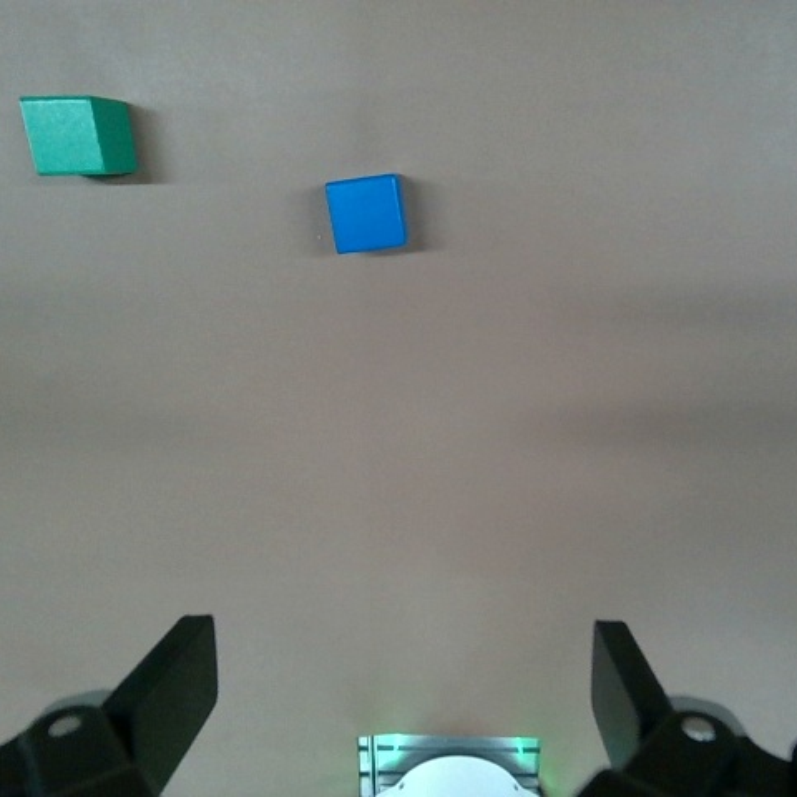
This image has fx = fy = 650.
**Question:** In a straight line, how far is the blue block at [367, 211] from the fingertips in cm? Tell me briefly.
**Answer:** 34.8 centimeters in a straight line.

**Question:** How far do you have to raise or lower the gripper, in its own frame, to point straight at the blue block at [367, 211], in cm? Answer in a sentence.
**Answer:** It's 15.8 centimeters up in the gripper's frame.

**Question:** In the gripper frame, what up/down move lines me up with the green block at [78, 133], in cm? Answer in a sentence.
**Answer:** It's 20.8 centimeters up.

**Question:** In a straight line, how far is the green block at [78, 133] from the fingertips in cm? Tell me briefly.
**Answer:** 43.3 centimeters in a straight line.

